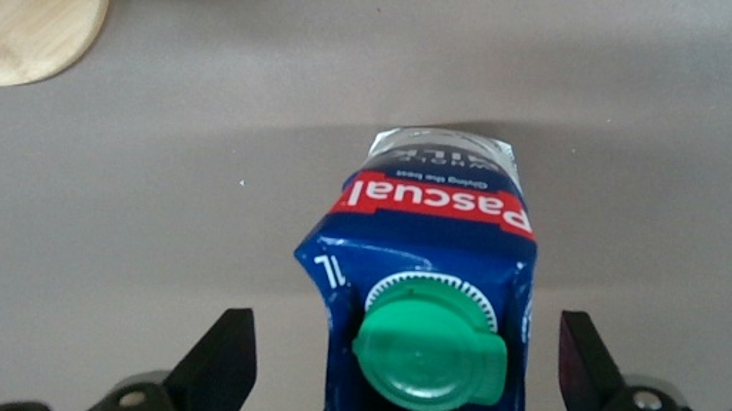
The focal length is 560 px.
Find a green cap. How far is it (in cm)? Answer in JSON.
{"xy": [428, 351], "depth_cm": 12.4}
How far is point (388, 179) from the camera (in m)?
0.16
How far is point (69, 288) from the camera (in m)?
0.33
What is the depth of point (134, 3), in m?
0.30
